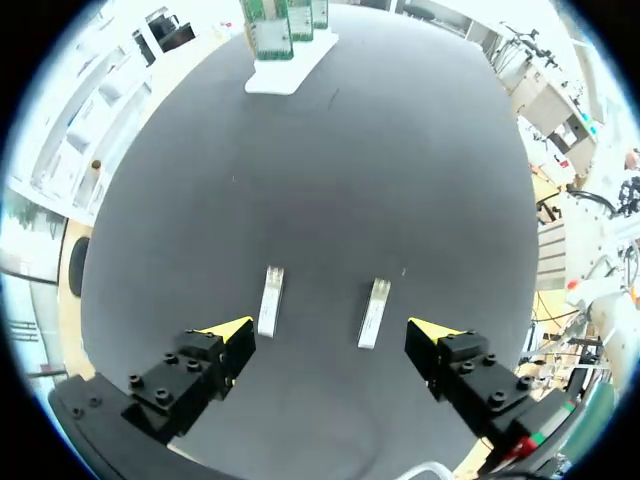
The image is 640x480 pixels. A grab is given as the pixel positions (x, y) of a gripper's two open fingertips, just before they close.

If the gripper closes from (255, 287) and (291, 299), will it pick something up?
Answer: Yes

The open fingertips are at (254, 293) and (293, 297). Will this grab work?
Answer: Yes

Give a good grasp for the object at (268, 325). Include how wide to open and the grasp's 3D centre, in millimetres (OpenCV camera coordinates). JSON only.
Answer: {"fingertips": [[251, 298], [292, 308]], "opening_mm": 37, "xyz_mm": [-48, 49, 166]}

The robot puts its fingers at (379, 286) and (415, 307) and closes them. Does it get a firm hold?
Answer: No

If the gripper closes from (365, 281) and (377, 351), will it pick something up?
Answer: No

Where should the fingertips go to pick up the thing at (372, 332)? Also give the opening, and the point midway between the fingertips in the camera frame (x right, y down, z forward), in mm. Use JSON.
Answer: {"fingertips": [[351, 309], [392, 317]], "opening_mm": 36, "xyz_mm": [36, 57, 165]}

